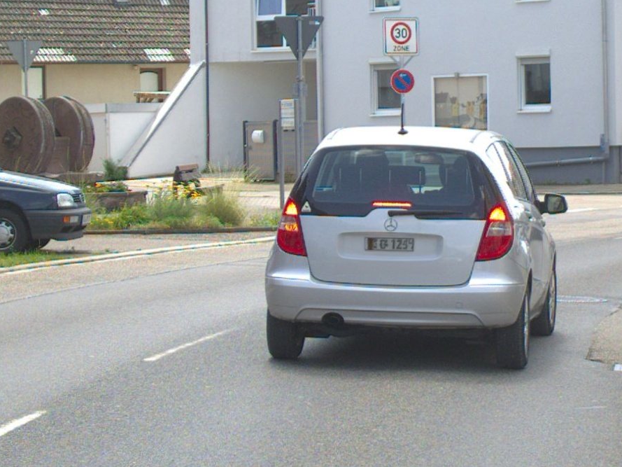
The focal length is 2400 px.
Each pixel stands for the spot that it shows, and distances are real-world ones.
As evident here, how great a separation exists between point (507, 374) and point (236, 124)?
55.8 metres

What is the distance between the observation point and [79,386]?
14.4 metres

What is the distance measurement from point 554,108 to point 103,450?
152ft

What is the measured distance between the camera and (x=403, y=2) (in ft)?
198

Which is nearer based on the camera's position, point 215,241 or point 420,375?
point 420,375

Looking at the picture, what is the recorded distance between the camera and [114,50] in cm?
7733

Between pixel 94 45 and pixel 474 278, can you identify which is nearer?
pixel 474 278

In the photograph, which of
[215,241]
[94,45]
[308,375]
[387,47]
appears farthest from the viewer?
[94,45]

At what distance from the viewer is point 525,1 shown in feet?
189

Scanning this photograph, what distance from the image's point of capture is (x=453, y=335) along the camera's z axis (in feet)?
50.8

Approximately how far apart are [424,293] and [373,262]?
407 millimetres

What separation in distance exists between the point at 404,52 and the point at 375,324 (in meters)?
42.6

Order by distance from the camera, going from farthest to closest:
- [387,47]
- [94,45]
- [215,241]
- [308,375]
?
1. [94,45]
2. [387,47]
3. [215,241]
4. [308,375]

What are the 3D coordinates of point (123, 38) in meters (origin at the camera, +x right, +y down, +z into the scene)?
(-6.12, -6.34, 78.15)

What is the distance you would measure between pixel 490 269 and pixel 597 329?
13.0 ft

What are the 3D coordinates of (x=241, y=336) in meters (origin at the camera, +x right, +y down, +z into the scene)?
(-0.51, 0.76, 17.71)

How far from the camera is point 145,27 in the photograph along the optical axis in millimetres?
78953

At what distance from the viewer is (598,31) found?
5649 centimetres

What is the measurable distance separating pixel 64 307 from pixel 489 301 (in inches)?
229

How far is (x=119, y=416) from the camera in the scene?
12.9 meters

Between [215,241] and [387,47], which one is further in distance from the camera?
[387,47]

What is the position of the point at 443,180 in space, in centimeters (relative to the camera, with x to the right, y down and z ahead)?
(84, -33, 1528)

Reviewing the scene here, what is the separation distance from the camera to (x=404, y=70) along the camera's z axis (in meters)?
57.5
